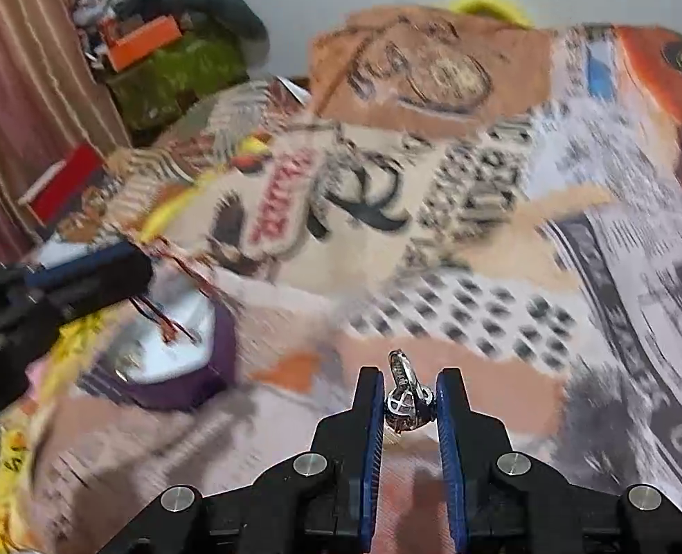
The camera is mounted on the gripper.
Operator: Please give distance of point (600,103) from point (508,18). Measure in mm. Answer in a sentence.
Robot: It comes to 1020 mm.
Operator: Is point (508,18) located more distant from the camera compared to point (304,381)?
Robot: yes
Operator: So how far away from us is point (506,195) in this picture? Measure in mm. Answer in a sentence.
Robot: It's about 310 mm away.
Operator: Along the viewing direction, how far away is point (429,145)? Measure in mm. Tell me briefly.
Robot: 523 mm, roughly.
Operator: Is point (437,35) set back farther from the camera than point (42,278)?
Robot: yes
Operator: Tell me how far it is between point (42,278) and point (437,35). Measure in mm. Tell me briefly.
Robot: About 666 mm, straight-line.
